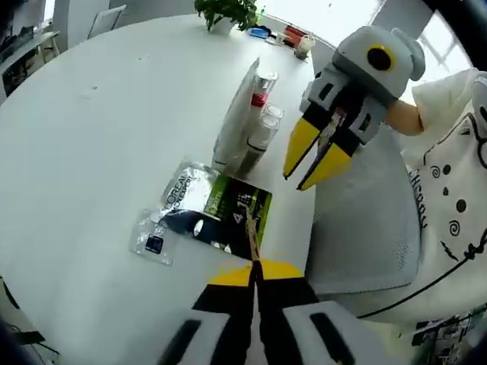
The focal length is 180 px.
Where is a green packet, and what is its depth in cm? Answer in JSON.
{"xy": [204, 201], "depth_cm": 25.6}
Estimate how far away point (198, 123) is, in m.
0.34
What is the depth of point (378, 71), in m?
0.12
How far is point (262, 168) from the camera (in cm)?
33.5
